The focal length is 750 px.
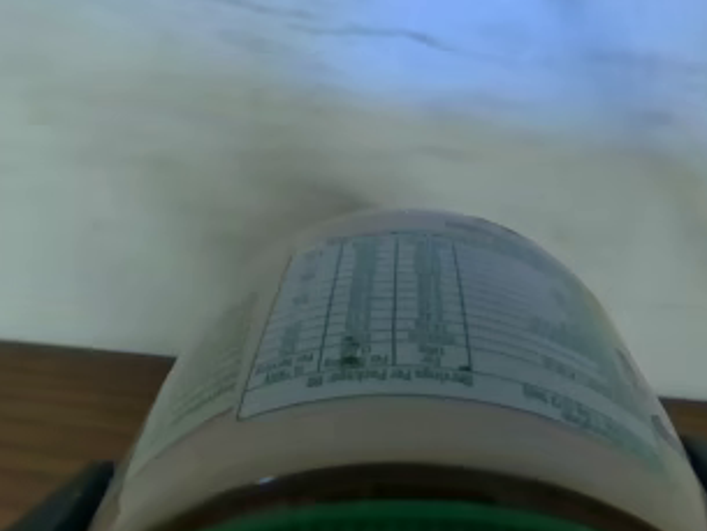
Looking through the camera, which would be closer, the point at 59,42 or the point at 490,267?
the point at 490,267

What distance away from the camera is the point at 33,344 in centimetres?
26.5

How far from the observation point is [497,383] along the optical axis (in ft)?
0.240

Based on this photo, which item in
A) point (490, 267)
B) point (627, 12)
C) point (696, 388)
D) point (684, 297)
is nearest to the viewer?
point (490, 267)

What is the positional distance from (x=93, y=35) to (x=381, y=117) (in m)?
0.069

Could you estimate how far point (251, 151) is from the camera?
0.193 meters

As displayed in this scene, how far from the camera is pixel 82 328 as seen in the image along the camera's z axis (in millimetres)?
245

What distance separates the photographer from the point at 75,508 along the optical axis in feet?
0.264

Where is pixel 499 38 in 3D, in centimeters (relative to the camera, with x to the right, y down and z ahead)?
(3.3, -5.2, 16.9)

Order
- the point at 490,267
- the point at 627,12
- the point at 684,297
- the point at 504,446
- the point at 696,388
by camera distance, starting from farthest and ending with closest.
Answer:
1. the point at 696,388
2. the point at 684,297
3. the point at 627,12
4. the point at 490,267
5. the point at 504,446

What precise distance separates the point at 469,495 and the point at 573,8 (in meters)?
0.132

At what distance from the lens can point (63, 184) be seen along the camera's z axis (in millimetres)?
201

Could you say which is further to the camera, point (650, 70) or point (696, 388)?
point (696, 388)

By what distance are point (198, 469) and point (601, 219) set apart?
0.168 meters

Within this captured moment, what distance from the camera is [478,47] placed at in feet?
0.559

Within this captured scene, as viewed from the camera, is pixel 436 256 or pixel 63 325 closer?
pixel 436 256

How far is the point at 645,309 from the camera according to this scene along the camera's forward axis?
24.1cm

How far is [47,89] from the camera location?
17.8cm

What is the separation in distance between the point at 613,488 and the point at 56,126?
0.535 feet

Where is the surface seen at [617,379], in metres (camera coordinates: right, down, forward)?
(0.030, 0.013, 0.084)

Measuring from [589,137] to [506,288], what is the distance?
0.115m

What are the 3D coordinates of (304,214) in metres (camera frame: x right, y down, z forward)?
(-0.013, -0.014, 0.210)
